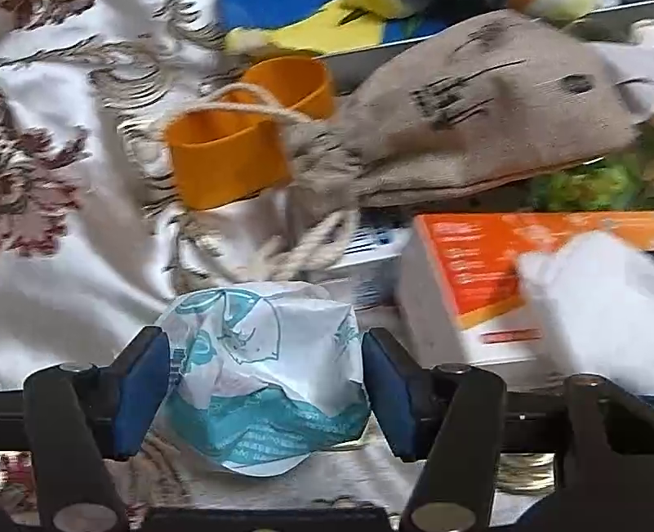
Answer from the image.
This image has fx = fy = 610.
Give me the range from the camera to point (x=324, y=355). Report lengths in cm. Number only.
14.9

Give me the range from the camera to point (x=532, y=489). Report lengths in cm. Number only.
18.6

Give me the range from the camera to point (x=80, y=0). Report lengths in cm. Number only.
44.0

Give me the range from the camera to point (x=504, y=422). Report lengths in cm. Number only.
9.5

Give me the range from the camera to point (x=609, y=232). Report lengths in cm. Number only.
24.5

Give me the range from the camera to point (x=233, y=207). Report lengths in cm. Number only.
28.7

